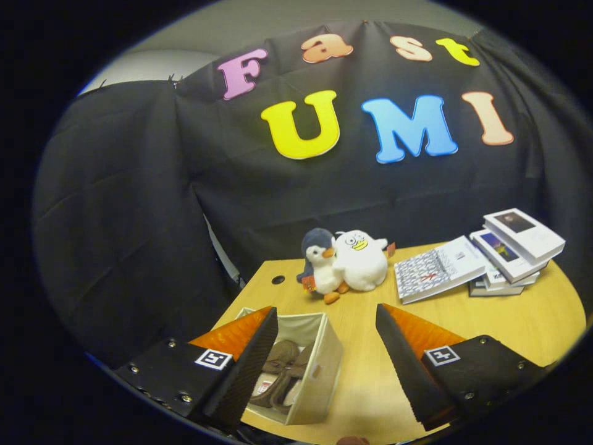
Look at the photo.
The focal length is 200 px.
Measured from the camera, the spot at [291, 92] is 70 centimeters away.
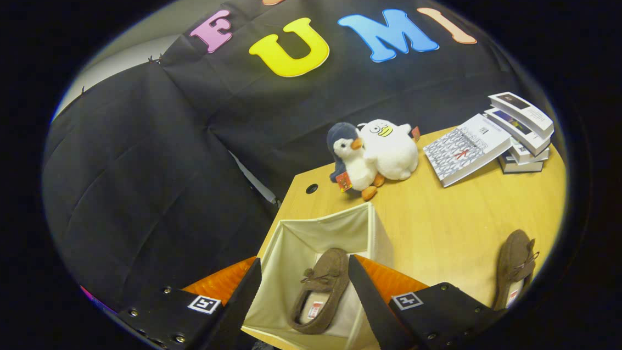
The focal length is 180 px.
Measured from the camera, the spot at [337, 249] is 35 centimeters away.
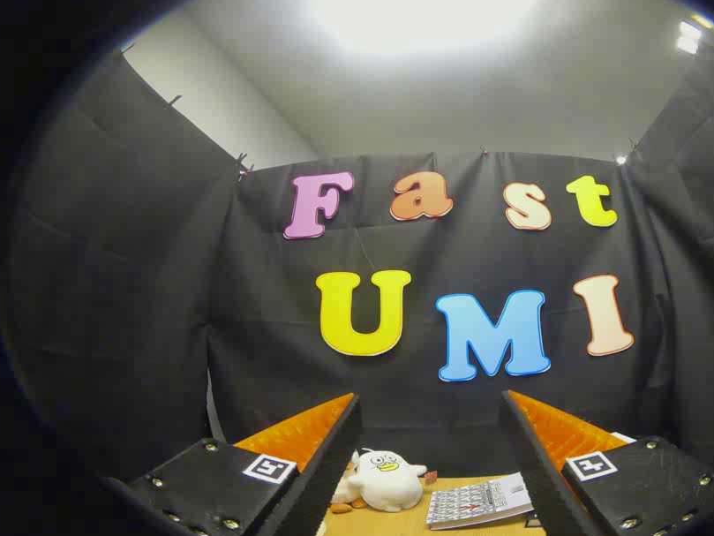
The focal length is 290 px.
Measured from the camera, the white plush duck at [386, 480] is 46 centimeters away.
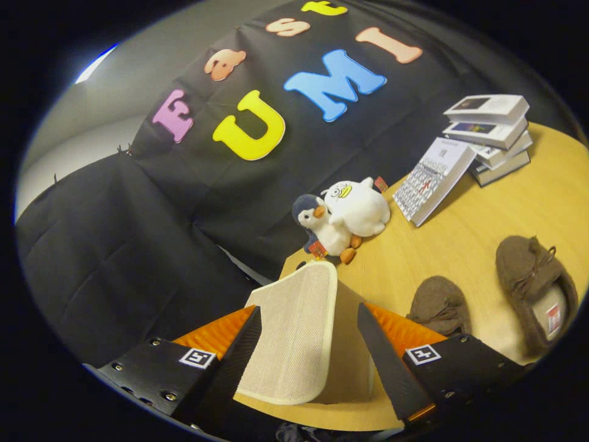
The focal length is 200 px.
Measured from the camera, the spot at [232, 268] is 109 centimeters away.
